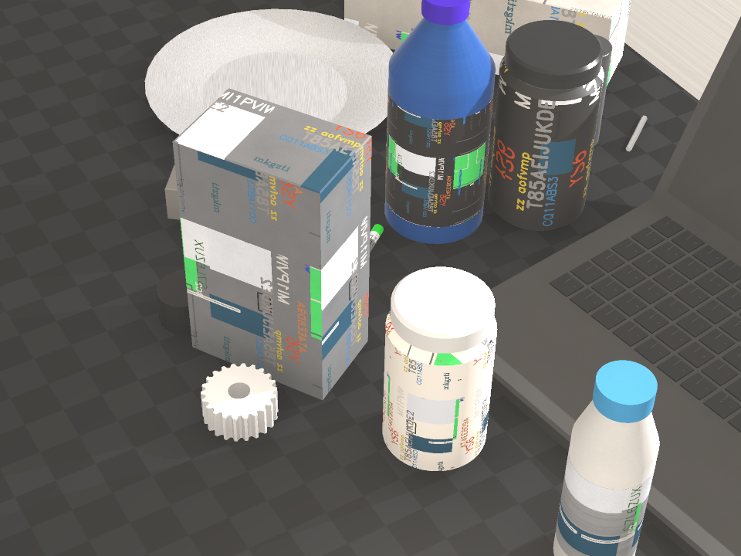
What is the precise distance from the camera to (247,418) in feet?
2.763

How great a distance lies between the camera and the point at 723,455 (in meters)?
0.835

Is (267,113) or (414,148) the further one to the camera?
(414,148)

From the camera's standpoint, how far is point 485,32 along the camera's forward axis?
111.4 centimetres

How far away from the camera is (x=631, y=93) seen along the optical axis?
1.121 metres

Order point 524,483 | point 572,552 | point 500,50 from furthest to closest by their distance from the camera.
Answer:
1. point 500,50
2. point 524,483
3. point 572,552

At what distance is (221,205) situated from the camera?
813mm

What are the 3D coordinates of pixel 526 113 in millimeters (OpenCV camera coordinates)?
(100, -105, 930)

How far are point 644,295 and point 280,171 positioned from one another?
28.0 centimetres

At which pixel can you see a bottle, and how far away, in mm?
(438, 127), 920 mm

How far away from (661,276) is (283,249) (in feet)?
0.904

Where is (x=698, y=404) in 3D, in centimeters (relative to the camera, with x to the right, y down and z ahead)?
(19.6, 7.5, 86.5)

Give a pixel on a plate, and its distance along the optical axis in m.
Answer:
[273,68], 1.131 m

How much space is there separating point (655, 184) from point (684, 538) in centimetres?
32.4

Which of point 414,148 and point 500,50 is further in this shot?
point 500,50

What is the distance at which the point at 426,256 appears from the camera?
0.977 metres

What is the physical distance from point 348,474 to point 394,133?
0.236m

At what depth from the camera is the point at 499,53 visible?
112.2 centimetres

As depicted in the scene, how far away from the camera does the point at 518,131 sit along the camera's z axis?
3.093ft
